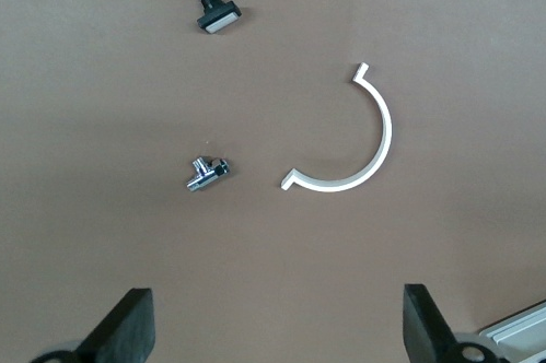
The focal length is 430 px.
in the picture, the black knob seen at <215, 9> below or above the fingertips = above
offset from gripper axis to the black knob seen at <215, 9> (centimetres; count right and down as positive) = [-10, -18]
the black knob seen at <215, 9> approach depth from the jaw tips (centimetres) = 36
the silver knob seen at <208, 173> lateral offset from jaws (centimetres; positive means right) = -12
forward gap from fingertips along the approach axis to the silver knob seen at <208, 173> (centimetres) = 39
